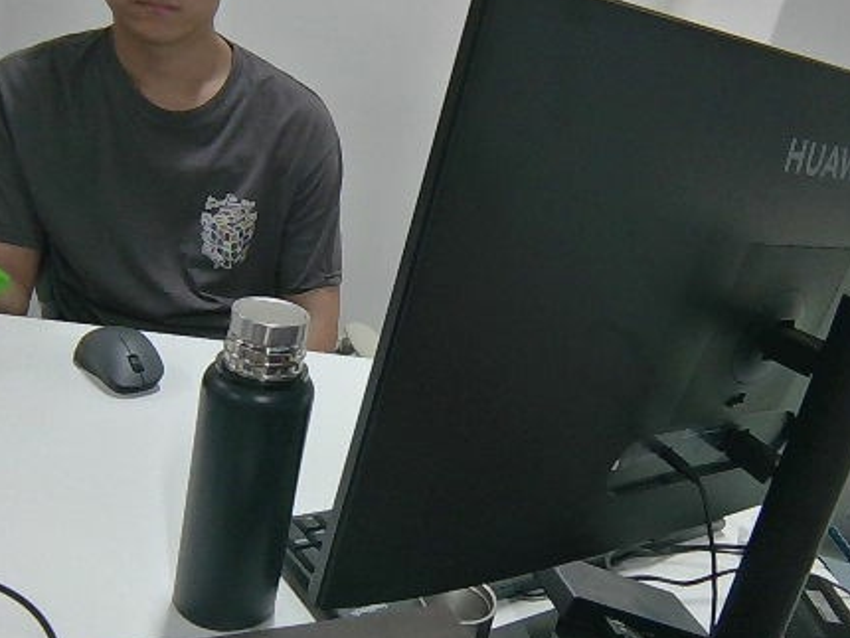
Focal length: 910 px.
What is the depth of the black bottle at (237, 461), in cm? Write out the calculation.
Real size ~ 6.7 cm
Edges: (193, 454), (298, 473)
Size in the image = sqrt((298 - 193)**2 + (473 - 454)**2) = 107 px
Distance = focal length * real size / size in the image = 910 * 6.7 / 107 = 57.0 cm
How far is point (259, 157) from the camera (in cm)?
120.7
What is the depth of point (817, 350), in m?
0.531
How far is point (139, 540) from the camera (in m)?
0.691
